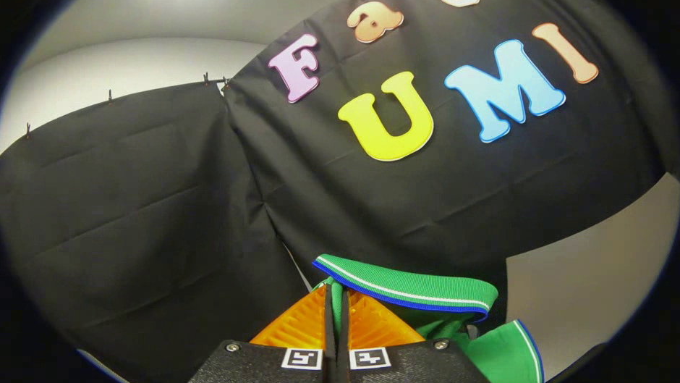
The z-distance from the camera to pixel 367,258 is 81.4 centimetres.
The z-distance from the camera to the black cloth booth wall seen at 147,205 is 60.5 centimetres.
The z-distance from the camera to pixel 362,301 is 12.1 centimetres.
